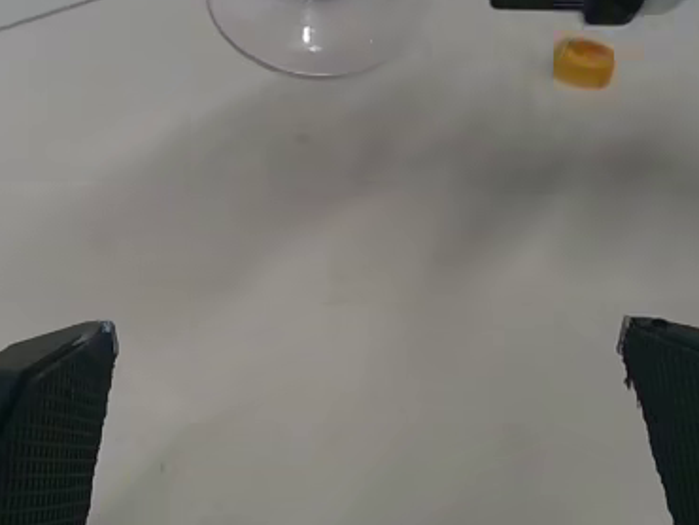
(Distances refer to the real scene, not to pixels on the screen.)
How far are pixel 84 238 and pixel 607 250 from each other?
18.7 centimetres

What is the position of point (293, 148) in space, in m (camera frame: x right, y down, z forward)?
(-0.022, -0.044, 0.287)

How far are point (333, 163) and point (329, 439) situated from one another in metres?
0.124

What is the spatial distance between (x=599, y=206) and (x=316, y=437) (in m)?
0.167

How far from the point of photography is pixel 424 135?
311 mm

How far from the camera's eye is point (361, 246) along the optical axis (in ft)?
0.843

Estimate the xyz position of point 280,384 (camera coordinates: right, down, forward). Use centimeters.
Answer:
(-1.9, 3.4, 20.5)

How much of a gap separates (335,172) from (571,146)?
0.112 meters

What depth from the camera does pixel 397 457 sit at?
0.640 feet

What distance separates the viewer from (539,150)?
0.322 meters

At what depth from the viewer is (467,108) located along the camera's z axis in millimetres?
330

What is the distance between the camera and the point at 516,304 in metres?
0.251

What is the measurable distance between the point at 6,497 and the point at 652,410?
7.8 centimetres

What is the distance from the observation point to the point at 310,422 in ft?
0.648

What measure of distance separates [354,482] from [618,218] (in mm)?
169

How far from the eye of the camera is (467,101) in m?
0.334

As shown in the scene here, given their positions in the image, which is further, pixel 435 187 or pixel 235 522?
pixel 435 187

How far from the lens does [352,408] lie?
204 mm

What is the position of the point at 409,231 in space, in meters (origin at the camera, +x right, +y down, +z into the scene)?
(0.021, -0.011, 0.268)

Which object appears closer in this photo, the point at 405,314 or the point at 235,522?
the point at 235,522
